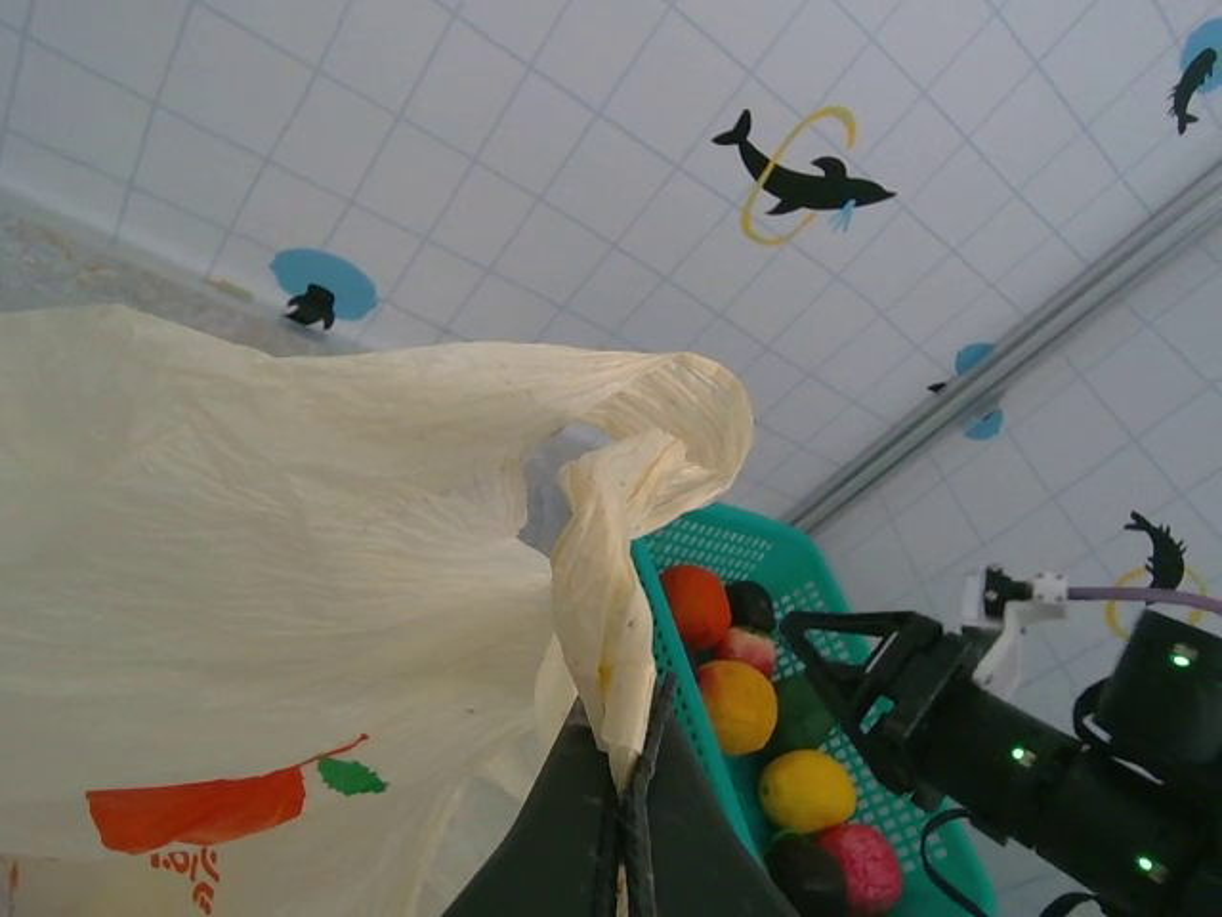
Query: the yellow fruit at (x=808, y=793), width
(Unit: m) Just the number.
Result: 0.075
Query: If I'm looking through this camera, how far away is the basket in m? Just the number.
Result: 0.702
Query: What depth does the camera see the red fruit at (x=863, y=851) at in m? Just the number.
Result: 0.552
